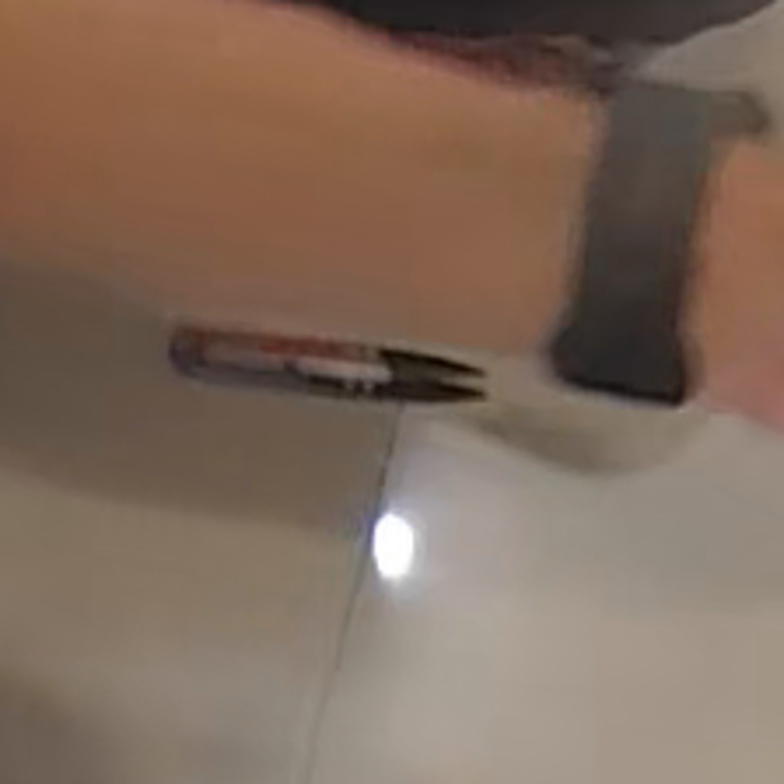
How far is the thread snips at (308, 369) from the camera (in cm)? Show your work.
Edges: (167, 353), (488, 386)
Real span ≈ 12.2 cm
Span in the image = √((488 − 167)² + (386 − 353)²) = 323 px
Focal length ≈ 1990 px
Depth = focal length × real span ÷ span in the image = 1990 × 12.2 ÷ 323 = 75.2 cm
